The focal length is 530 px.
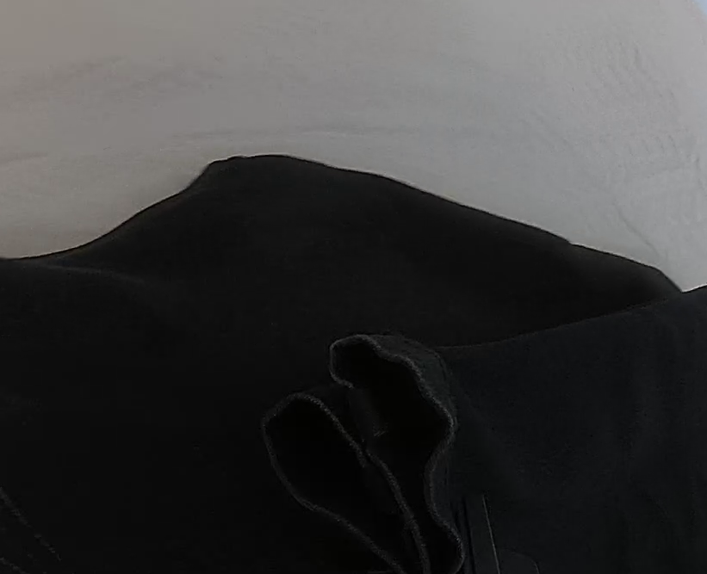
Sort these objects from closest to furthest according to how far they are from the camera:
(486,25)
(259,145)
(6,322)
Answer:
(6,322), (259,145), (486,25)

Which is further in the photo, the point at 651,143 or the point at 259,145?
the point at 651,143

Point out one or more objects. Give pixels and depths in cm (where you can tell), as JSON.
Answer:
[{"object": "white bed", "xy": [190, 37], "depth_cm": 21.4}, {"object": "pants", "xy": [380, 407]}]

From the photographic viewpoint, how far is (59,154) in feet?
0.58

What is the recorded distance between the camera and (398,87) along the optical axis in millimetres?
244

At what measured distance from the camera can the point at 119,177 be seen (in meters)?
0.18

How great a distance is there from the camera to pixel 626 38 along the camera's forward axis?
0.36m

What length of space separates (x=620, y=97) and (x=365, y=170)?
21.4 centimetres

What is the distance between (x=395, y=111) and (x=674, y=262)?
18.6 centimetres

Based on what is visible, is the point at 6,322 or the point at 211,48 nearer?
the point at 6,322

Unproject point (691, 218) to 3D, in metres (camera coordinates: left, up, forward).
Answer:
(-0.218, 0.054, 0.303)

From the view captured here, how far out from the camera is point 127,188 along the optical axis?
181 millimetres

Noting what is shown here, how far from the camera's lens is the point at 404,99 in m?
0.24

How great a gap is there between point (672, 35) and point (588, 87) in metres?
0.21

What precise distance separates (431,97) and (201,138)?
11.3 centimetres

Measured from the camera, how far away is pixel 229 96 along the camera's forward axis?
0.689 ft

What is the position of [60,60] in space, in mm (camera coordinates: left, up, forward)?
(126, 100, 189)

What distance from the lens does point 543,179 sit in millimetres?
258
